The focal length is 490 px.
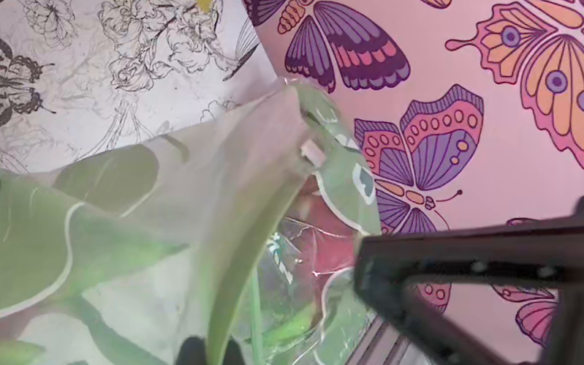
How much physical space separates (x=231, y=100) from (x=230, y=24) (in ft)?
0.352

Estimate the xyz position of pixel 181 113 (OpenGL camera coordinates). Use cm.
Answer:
(-12.4, 7.2, -53.0)

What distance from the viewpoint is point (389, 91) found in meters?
0.648

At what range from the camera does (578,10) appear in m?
0.516

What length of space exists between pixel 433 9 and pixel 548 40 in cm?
11.8

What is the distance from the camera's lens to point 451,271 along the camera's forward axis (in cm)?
15.6

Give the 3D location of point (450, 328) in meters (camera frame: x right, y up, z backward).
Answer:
(0.045, -0.038, -0.165)

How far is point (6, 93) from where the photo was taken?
0.386m

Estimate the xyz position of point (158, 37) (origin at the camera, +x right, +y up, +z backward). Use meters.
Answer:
(-0.153, 0.154, -0.528)

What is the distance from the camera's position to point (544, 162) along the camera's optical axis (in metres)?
0.592

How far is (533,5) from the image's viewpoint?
0.531m

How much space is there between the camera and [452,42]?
586 millimetres

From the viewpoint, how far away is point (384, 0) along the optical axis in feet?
1.986

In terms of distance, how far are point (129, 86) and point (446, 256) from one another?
40.6 centimetres

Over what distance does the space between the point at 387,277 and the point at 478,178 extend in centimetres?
51.6

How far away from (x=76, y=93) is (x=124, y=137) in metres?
0.062

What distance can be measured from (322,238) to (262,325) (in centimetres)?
9.4

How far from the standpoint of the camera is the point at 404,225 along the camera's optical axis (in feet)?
2.351
